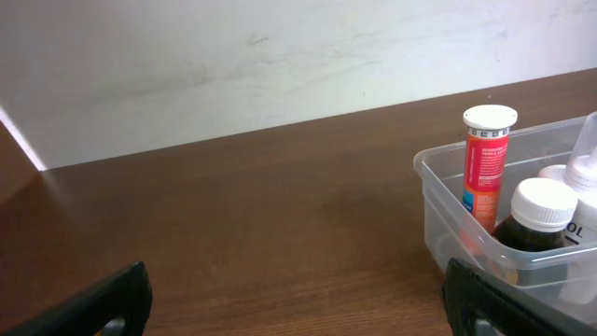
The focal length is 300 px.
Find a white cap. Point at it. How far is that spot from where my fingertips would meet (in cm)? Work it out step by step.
Where the fingertips would meet: at (296, 275), depth: about 9.5 cm
White cap: at (544, 199), depth: about 17.5 cm
Ahead = object depth - fingertip depth = 17.5 - 9.5 = 8.0 cm
Right of the fingertips: about 14.4 cm
Down from the fingertips: about -1.6 cm
Total distance = sqrt(ahead^2 + right^2 + down^2) = sqrt(8.0^2 + 14.4^2 + (-1.6)^2) = 16.6 cm
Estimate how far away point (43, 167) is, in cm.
65.1
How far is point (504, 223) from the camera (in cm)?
20.6
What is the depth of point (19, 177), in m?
0.606
